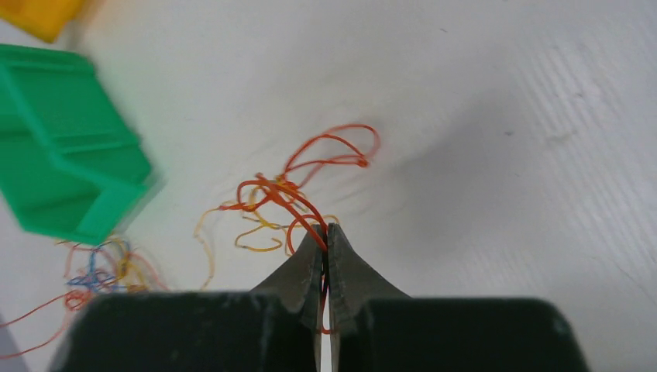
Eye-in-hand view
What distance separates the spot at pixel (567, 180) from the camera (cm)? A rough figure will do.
Roughly 18 centimeters.
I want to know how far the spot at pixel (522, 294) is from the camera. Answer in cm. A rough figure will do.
The spot at pixel (522, 294) sits about 21 centimeters away.
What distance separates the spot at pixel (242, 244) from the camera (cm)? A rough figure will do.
It's about 30 centimeters away.
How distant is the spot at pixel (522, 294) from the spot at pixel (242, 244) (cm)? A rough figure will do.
approx 22 centimeters
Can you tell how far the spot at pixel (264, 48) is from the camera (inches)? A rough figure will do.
It's 10 inches away.
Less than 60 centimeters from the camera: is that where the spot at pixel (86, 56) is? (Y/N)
Y
